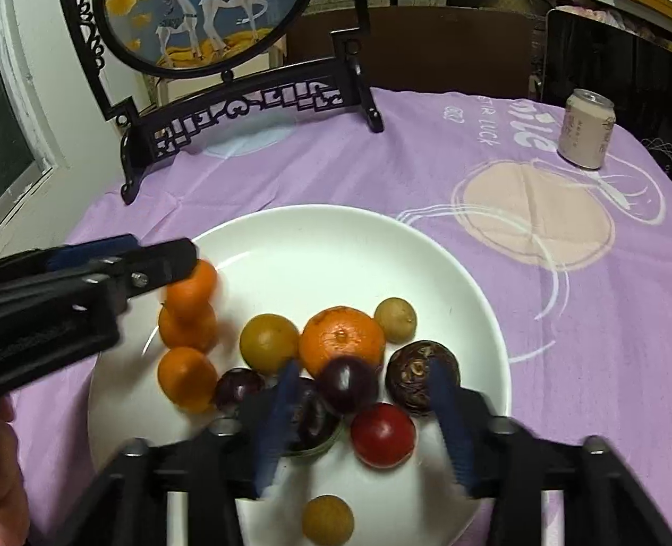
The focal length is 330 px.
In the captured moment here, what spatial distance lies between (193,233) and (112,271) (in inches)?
9.42

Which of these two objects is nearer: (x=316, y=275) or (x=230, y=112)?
(x=316, y=275)

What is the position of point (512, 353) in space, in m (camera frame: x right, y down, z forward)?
(0.108, 0.050, 0.176)

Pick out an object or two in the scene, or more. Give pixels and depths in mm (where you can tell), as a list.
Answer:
- pale can (586, 129): 261 mm
- passion fruit (422, 373)
- white plate (318, 238): 240 mm
- red tomato (383, 434): 130 mm
- dark cherry (347, 384): 133 mm

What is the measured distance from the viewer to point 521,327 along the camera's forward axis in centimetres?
18.5

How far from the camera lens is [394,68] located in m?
0.902

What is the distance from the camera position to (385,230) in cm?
21.9

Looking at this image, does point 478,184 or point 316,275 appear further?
point 478,184

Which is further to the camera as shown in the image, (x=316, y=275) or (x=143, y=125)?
(x=143, y=125)

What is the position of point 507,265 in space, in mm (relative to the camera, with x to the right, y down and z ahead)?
(128, -6, 220)

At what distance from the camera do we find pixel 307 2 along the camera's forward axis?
1.037 feet

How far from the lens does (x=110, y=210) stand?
0.406 meters

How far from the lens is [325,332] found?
16.3cm

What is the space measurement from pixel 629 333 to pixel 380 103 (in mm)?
452

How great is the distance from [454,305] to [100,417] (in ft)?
0.773

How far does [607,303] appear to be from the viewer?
0.581 ft

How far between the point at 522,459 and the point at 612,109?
0.400 m

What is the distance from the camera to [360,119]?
43.8cm
